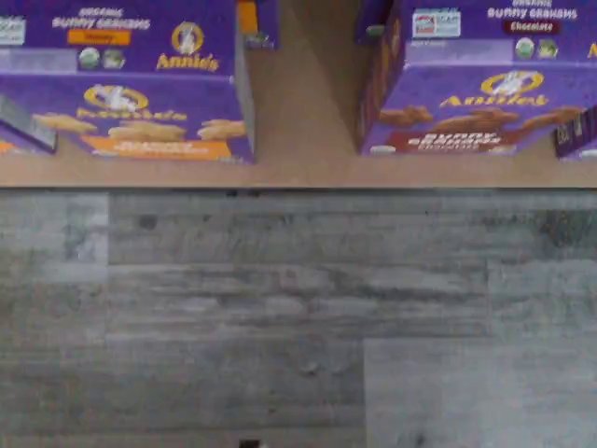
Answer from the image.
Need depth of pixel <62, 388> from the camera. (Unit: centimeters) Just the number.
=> 53.5
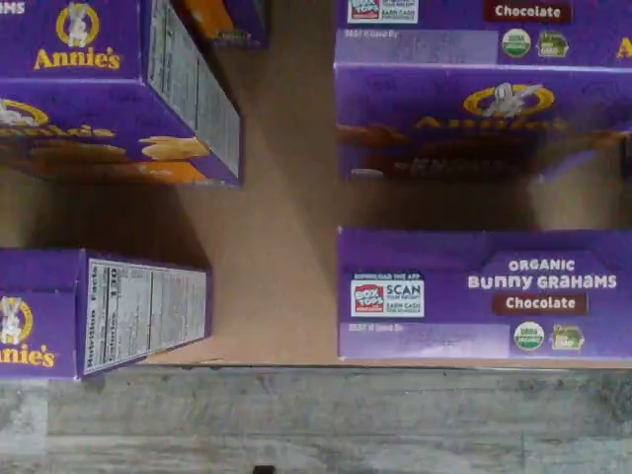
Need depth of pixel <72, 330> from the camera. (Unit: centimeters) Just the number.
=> 20.7
